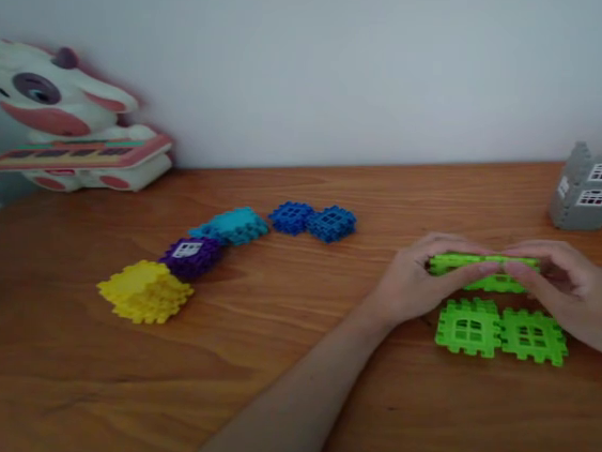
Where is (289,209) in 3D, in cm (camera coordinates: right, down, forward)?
(-1.4, -3.4, 51.9)

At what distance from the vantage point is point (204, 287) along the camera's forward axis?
46.0 cm

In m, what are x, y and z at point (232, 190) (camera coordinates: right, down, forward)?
(-0.115, -0.086, 0.640)

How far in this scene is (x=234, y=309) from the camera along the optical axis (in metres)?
0.413

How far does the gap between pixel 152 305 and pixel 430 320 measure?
28.7cm

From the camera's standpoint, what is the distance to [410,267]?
0.996ft

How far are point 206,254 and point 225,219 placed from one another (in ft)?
0.244

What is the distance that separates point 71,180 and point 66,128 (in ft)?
0.399

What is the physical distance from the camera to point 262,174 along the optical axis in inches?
27.05

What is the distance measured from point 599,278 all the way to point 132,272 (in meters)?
0.450

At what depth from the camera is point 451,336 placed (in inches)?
11.31

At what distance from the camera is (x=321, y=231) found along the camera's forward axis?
45.3cm

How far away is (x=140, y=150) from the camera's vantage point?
25.26 inches

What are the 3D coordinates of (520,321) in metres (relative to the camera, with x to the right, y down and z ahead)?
(0.205, 0.121, 0.288)

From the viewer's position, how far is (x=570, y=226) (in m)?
0.351

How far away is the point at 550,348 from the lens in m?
0.259
